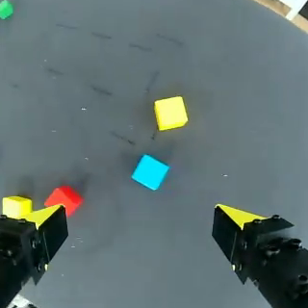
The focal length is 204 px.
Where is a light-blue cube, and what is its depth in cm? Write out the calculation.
Pixel: (151, 171)
Edge pixels: (136, 164), (163, 180)
Size in pixels = sqrt((163 - 136)^2 + (180 - 164)^2) = 31 px
Physical size ≈ 3.4 cm
Distance from the camera = focal length * physical size / size in pixels = 204 * 3.4 / 31 = 22.4 cm
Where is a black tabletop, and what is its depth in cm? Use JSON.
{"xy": [237, 57], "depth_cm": 27.0}
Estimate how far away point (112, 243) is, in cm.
23.9
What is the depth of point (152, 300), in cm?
22.2
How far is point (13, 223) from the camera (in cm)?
6.6
